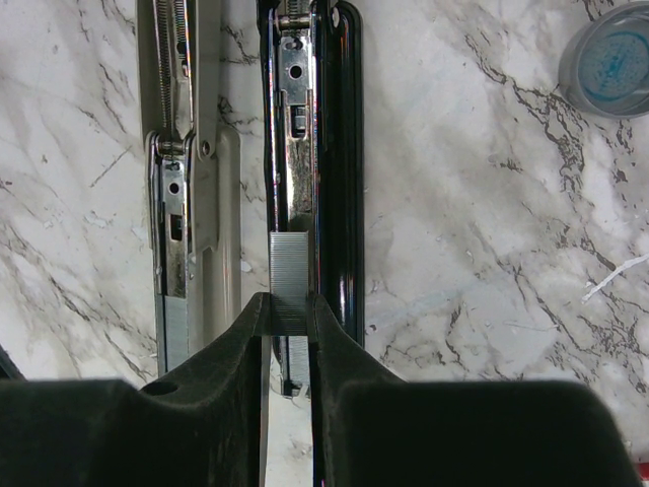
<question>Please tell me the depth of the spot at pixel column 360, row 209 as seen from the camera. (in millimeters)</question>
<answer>~166 millimeters</answer>
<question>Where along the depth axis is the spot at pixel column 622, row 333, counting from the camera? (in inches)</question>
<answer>~6.8 inches</answer>
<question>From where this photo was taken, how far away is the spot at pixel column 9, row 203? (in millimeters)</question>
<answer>~219 millimeters</answer>
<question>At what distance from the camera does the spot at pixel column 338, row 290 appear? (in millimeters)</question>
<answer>~160 millimeters</answer>
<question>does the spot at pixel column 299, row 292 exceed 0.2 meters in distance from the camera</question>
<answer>nope</answer>
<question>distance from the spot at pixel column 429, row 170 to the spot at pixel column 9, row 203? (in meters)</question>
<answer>~0.208 meters</answer>
